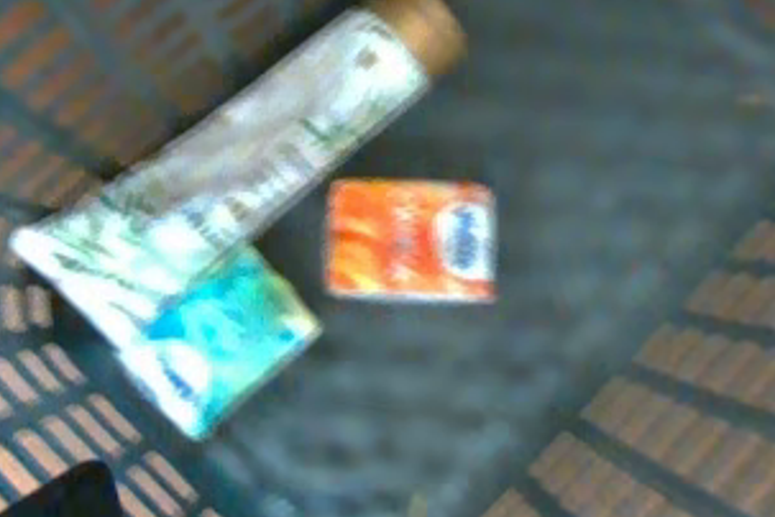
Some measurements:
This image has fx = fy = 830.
Q1. Ranking the objects by how close they appear to the image's bottom edge, closest first, does the tube rank above the teal packet @ (x=226, y=328)?
A1. no

Q2. With y measured upward from the image's bottom edge, which of the tube or the teal packet @ (x=226, y=328) comes first when sorting by y descending?
A2. the tube

Q3. Seen through the back of a slide of this image, which side holds the tube, right or left?
A3. right

